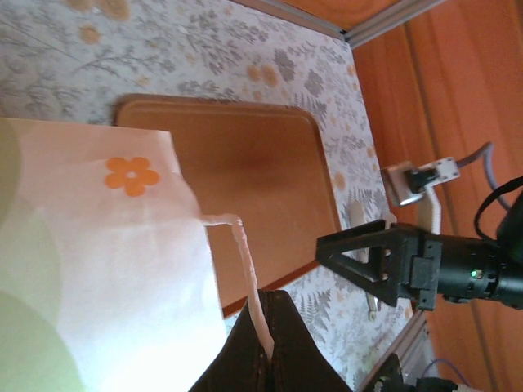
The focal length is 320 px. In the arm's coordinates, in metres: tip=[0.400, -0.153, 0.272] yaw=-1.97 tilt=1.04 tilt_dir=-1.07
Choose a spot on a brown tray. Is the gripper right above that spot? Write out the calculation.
Brown tray: at (253, 163)
Where the gripper would land: (48, 293)
Gap right in the picture ~ 0.235 m
Gap up in the picture ~ 0.182 m
Picture right, in the arm's axes = (cos(yaw), sin(yaw)) = (cos(-1.97), sin(-1.97)) = (-0.389, -0.921)
Picture up, in the arm's axes = (-sin(yaw), cos(yaw)) = (0.921, -0.389)
Move = gap right * picture right + gap up * picture up = 0.235 * (-0.389, -0.921) + 0.182 * (0.921, -0.389) = (0.076, -0.287) m
Target = tip + move = (0.400, -0.153) + (0.076, -0.287) = (0.476, -0.440) m
Distance to move = sqrt(0.076**2 + (-0.287)**2) = 0.297 m
Lined up (within 0.02 m)? 0.297 >= 0.02, so no
